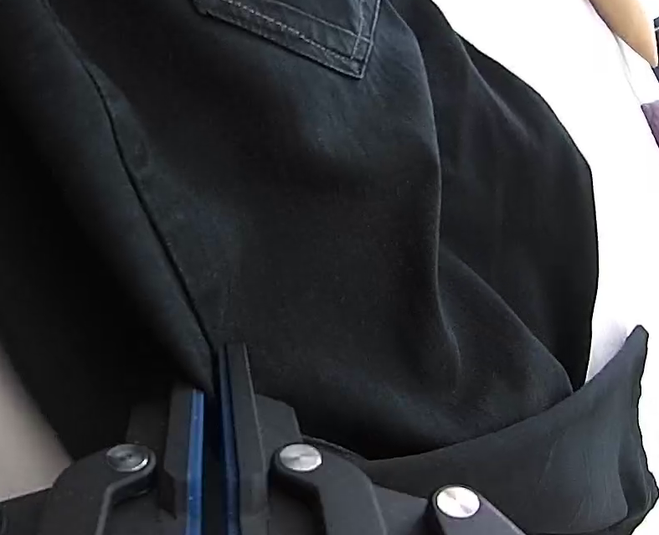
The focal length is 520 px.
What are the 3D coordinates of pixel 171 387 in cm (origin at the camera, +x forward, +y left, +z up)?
(9.7, 3.0, -2.4)

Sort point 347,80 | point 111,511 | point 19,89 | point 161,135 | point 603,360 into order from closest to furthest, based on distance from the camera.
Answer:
point 111,511 → point 19,89 → point 161,135 → point 347,80 → point 603,360

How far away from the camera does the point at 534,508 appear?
0.168 metres

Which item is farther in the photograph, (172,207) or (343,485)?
(172,207)

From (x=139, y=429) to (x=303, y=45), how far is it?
0.101 meters

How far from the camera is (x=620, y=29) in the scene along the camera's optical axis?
2.571 feet

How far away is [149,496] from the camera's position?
68 millimetres

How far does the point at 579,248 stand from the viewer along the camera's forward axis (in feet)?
0.638

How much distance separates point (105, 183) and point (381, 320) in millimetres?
74

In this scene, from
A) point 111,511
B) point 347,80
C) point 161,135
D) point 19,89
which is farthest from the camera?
point 347,80

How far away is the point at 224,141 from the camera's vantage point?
113 millimetres

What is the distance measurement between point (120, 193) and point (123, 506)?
60mm

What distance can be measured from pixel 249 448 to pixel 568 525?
159 millimetres

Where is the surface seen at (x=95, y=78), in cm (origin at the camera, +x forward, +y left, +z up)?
(9.9, 5.0, 4.1)

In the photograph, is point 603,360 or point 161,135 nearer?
point 161,135

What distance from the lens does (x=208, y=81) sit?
11.1 centimetres

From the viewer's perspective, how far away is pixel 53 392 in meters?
0.094

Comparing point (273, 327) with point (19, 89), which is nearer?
point (19, 89)

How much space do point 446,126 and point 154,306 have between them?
0.116m

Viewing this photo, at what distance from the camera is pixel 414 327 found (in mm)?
135

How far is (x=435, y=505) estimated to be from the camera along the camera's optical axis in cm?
7.0

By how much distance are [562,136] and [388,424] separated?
140mm

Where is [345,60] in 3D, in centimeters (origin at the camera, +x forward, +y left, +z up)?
(13.6, -0.6, 5.6)
